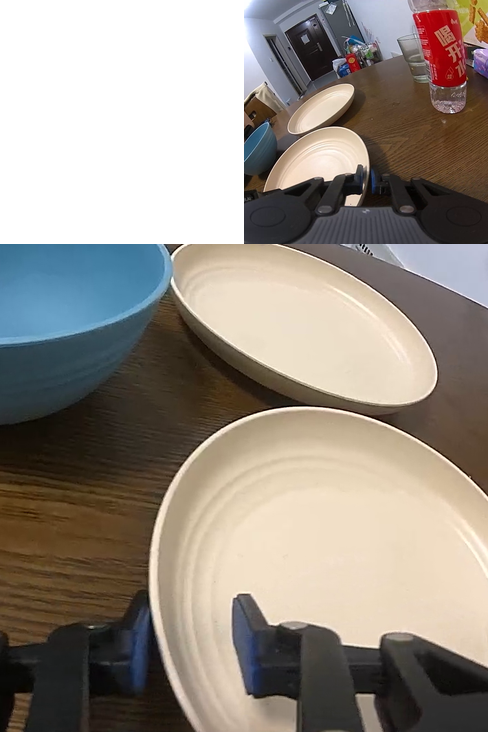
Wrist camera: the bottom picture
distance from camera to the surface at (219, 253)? 33.9 cm
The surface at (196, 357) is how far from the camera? 27.8 cm
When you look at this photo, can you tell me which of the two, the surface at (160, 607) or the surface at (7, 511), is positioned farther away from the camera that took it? the surface at (7, 511)
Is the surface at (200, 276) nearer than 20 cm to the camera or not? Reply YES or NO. NO
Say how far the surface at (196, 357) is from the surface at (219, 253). 11.9 cm
